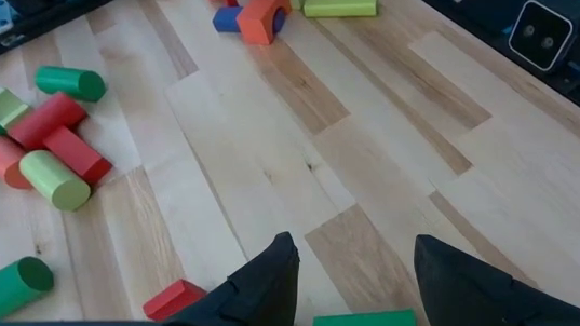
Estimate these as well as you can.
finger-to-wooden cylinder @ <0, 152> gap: 36.4 centimeters
